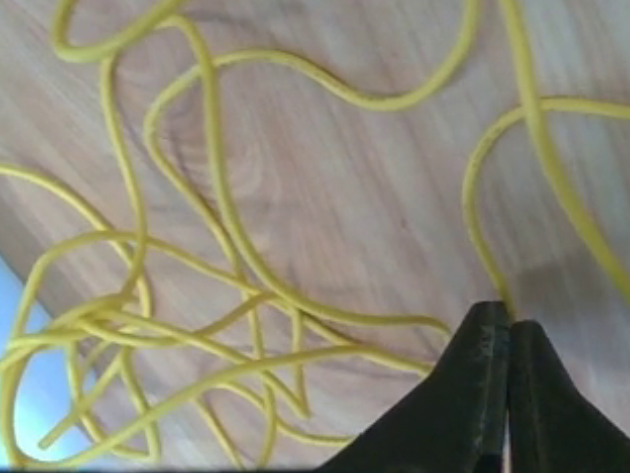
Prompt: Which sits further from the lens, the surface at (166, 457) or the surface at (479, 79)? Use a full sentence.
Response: Of the surface at (479, 79) and the surface at (166, 457), the one farther from the camera is the surface at (166, 457).

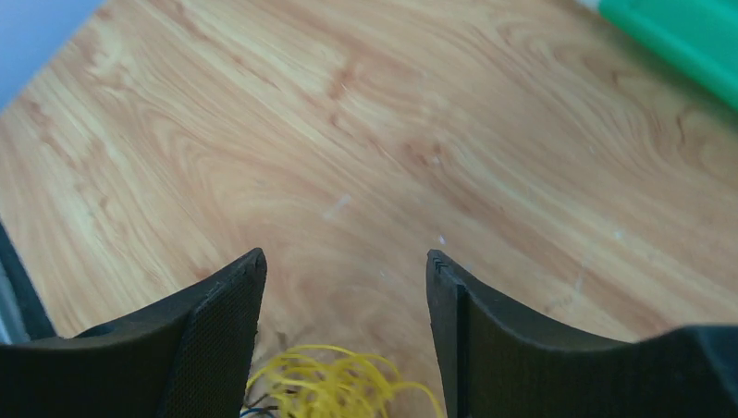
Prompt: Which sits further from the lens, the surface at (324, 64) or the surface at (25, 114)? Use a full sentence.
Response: Of the surface at (25, 114) and the surface at (324, 64), the one farther from the camera is the surface at (25, 114).

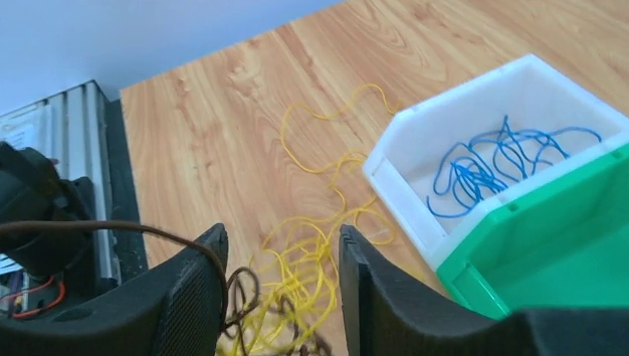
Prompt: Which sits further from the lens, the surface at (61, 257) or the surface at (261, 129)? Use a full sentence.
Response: Of the surface at (261, 129) and the surface at (61, 257), the one farther from the camera is the surface at (261, 129).

